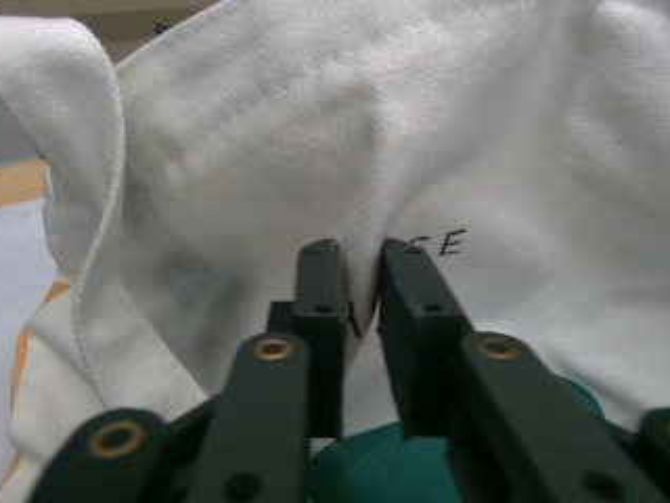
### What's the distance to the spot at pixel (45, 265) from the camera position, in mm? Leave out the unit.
322

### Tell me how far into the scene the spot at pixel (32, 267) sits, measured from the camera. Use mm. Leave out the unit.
319

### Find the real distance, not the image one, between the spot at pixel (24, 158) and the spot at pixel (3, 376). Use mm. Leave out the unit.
1301

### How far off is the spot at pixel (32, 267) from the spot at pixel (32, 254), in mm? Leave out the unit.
14

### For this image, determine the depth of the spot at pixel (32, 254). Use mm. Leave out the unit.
328

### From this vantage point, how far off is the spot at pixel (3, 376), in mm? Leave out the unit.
257

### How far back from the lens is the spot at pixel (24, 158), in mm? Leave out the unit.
1284

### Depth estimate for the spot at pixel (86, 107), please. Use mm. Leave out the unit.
88

